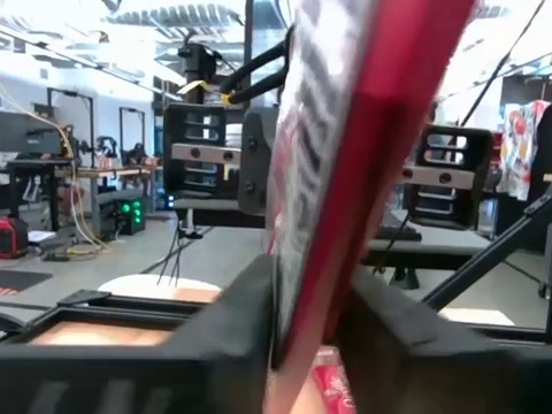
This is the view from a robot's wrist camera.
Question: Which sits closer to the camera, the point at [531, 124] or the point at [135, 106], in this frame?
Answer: It's the point at [531, 124].

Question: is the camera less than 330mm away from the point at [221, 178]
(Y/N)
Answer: Y.

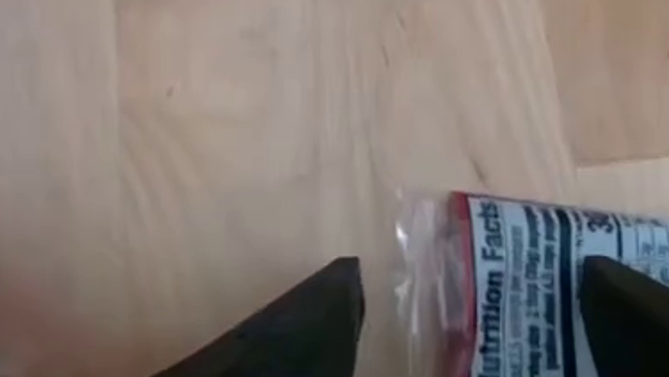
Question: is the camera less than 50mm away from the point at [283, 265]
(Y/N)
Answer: N.

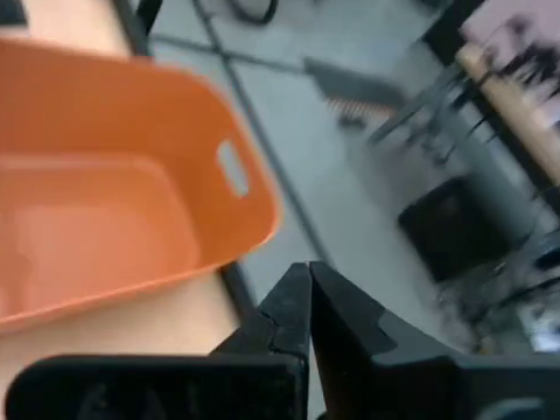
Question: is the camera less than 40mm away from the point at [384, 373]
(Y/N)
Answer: N.

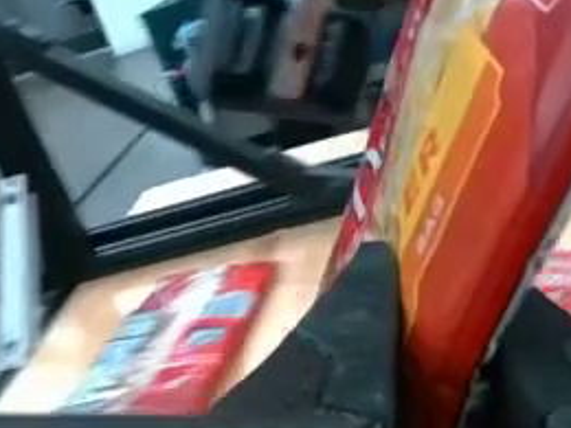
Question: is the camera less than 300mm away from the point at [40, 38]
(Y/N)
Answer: N.

